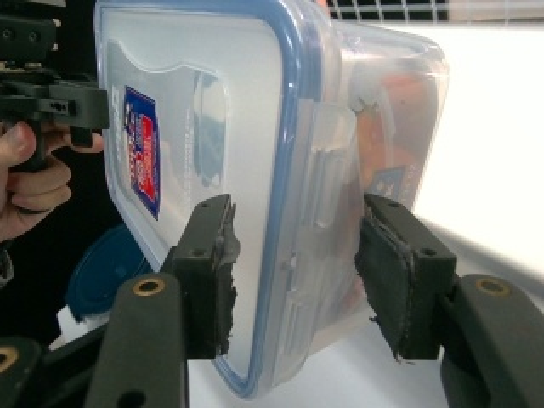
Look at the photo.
- which is deeper point <118, 259> or point <133, 75>
- point <118, 259>
- Which one's further back, point <7, 225> or point <62, 114>?
- point <7, 225>
- Distance between point <62, 114> and point <196, 311> please
Roughly is fine.
- 22 cm
- Please report the distance between the lens and point <162, 51>. Roughly is fine.
- 16 cm
- Farther one, point <196, 311> or point <87, 327>?
- point <87, 327>
